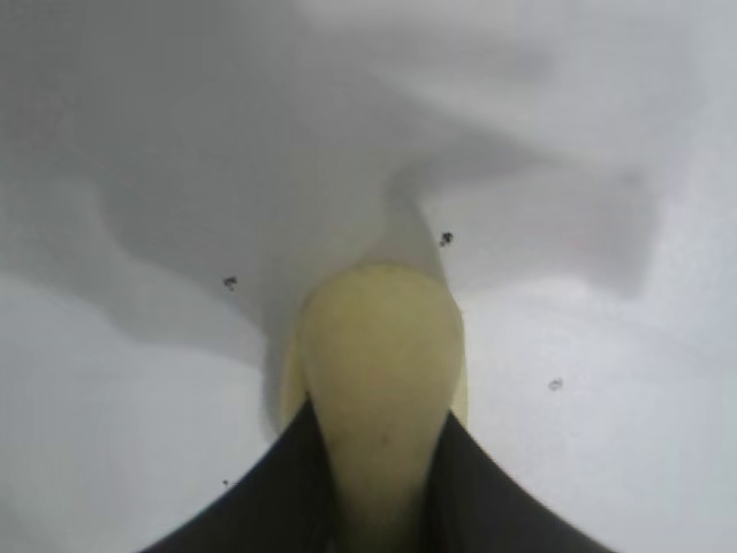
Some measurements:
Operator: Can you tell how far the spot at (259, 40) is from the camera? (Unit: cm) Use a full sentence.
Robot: From the viewpoint of this photo, the spot at (259, 40) is 10.7 cm away.
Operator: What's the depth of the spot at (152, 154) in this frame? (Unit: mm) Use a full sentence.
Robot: The camera sees the spot at (152, 154) at a depth of 117 mm.
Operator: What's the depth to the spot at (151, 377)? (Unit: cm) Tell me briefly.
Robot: The spot at (151, 377) sits 13.8 cm from the camera.
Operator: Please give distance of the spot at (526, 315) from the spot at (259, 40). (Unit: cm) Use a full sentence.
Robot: The vector from the spot at (526, 315) to the spot at (259, 40) has a length of 7.7 cm.
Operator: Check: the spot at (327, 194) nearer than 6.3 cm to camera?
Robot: no
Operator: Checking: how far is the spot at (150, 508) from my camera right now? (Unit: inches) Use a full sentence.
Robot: The camera sees the spot at (150, 508) at a depth of 6.0 in.
